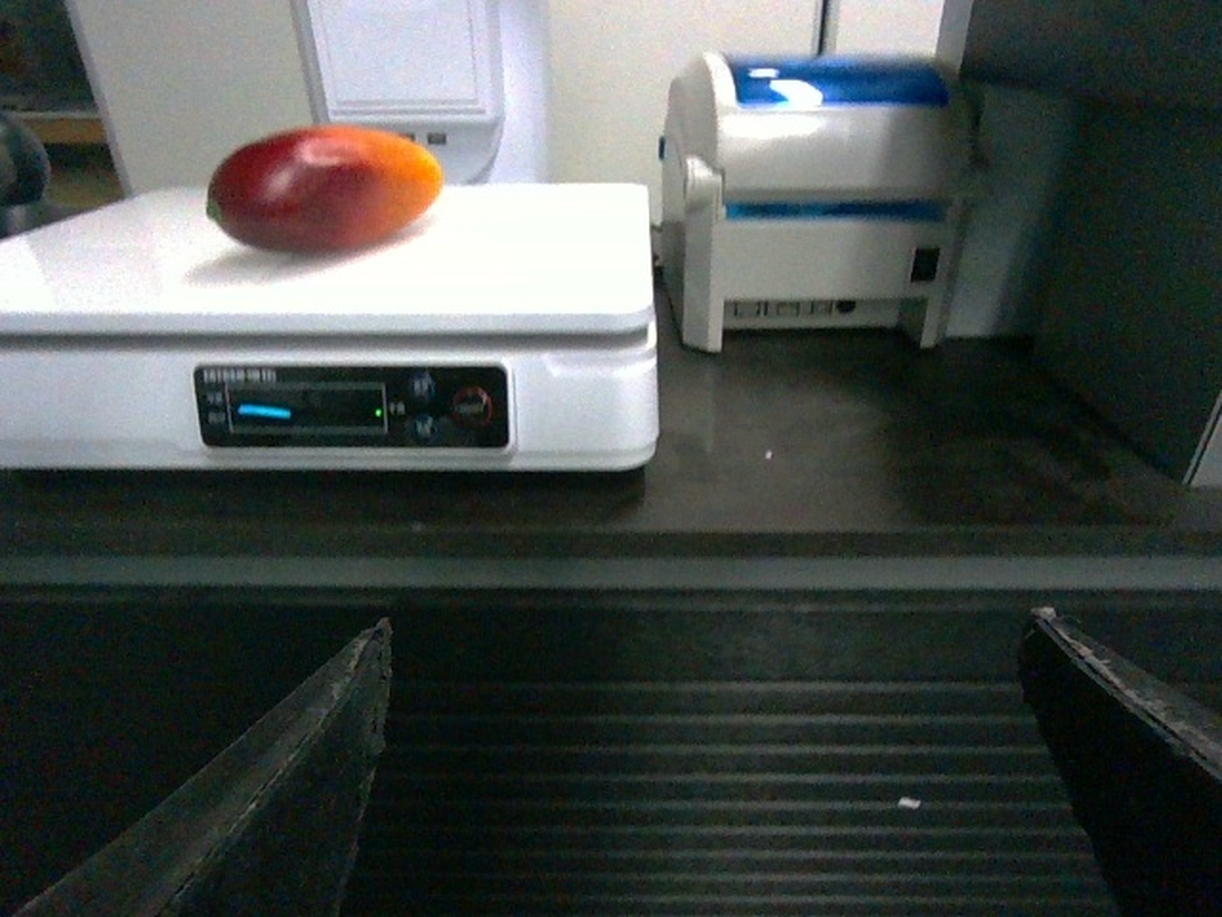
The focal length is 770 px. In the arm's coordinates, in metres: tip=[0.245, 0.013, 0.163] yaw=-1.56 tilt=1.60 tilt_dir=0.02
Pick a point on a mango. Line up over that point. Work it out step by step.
Mango: at (325, 188)
Spot straight below the gripper: below the picture
Gap right in the picture ≈ -0.152 m
Gap up in the picture ≈ 0.294 m
Picture right, in the arm's axes = (cos(yaw), sin(yaw)) = (cos(-1.56), sin(-1.56)) = (0.011, -1.000)
Picture up, in the arm's axes = (-sin(yaw), cos(yaw)) = (1.000, 0.011)
Move = gap right × picture right + gap up × picture up = -0.152 × (0.011, -1.000) + 0.294 × (1.000, 0.011) = (0.292, 0.155) m
Target = tip + move = (0.245, 0.013) + (0.292, 0.155) = (0.537, 0.168) m
Length of the move = √(0.292² + 0.155²) = 0.331 m
Already lined up (within 0.02 m)? 0.331 ≥ 0.02, so no
